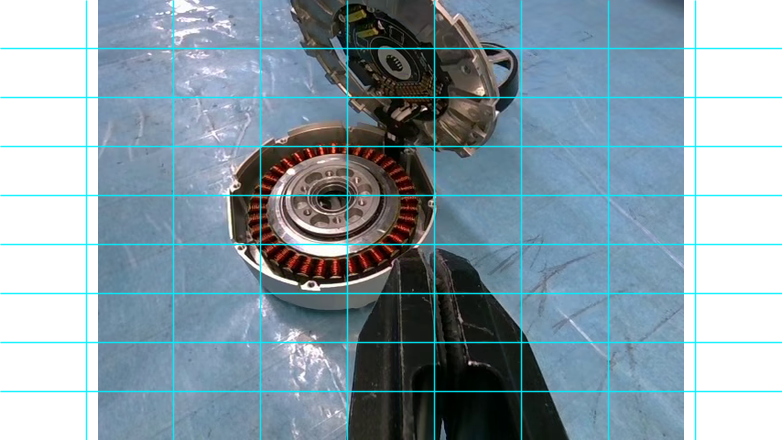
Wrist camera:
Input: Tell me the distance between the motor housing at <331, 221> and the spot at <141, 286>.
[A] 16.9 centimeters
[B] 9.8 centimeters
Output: B
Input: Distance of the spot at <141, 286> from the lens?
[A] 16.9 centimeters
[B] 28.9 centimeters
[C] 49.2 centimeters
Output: A
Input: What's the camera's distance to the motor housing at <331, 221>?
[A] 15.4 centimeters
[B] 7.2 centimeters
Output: A
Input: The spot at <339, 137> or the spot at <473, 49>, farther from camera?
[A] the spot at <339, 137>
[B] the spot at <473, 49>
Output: A
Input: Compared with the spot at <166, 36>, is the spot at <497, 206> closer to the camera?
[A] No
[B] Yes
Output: B
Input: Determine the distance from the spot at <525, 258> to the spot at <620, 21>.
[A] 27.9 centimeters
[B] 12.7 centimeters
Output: A
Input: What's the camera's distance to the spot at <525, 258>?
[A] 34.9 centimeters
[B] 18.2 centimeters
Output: B
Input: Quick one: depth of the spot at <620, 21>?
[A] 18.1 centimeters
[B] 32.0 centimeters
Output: B
